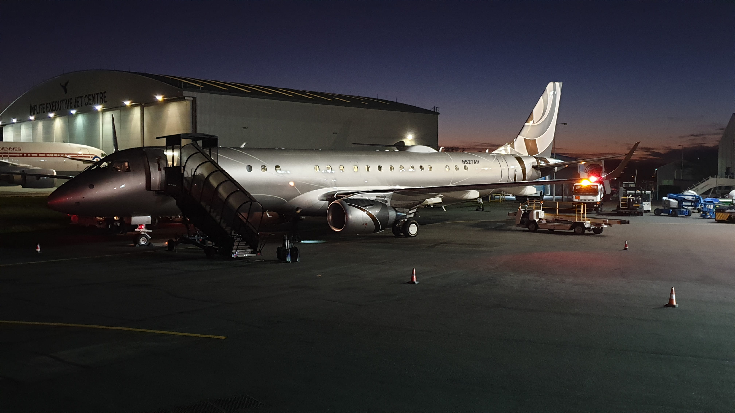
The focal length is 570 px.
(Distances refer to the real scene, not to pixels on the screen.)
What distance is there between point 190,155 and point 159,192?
1630 millimetres

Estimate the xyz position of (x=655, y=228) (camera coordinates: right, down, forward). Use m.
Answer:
(14.41, 1.13, 28.34)

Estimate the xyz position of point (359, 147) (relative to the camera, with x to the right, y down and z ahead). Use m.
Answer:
(-0.76, -5.38, 51.59)

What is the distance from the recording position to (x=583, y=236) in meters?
24.0

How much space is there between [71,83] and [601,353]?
190ft

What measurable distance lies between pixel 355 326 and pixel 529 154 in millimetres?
25788

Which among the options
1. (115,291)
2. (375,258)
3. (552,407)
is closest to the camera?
(552,407)

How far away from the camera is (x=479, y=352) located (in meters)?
8.05

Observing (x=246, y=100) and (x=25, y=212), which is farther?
(x=246, y=100)

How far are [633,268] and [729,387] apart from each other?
31.1 feet

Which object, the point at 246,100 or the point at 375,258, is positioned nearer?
the point at 375,258

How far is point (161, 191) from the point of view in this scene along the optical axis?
1927 cm

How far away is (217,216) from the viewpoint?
17.7m

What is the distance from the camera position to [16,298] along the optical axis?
38.3ft

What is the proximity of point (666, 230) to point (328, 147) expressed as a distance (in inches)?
1115

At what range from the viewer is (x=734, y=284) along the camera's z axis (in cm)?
1338

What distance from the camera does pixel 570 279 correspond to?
1399cm

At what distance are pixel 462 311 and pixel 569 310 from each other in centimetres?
203

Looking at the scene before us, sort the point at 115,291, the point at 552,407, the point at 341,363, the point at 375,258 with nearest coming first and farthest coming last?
the point at 552,407 → the point at 341,363 → the point at 115,291 → the point at 375,258

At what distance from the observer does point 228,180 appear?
18.0m

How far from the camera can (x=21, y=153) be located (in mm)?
52594

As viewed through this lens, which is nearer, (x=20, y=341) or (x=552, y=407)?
(x=552, y=407)

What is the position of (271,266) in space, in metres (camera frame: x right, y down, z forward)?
(-2.69, 1.69, 15.88)
